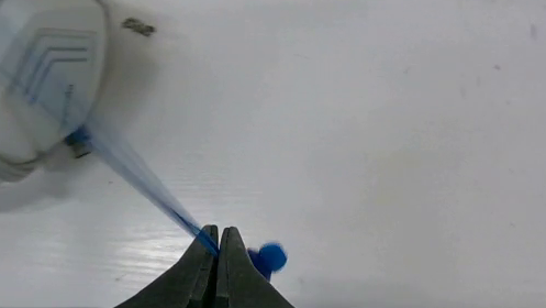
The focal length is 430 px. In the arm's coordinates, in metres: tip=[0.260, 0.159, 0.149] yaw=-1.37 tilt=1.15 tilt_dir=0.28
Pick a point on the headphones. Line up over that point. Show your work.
Headphones: at (1, 15)
Going straight down, the gripper lands at: (270, 268)
Error right in the image ~ -0.125 m
Error up in the image ~ 0.123 m
Image right, in the arm's axes = (cos(yaw), sin(yaw)) = (cos(-1.37), sin(-1.37)) = (0.199, -0.980)
Image up, in the arm's axes = (-sin(yaw), cos(yaw)) = (0.980, 0.199)
Move = error right * image right + error up * image up = -0.125 * (0.199, -0.980) + 0.123 * (0.980, 0.199) = (0.096, 0.147) m
New position = tip + move = (0.260, 0.159) + (0.096, 0.147) = (0.356, 0.306) m
Distance to move = sqrt(0.096**2 + 0.147**2) = 0.176 m
Lined up already (within 0.02 m)? 0.176 >= 0.02, so no
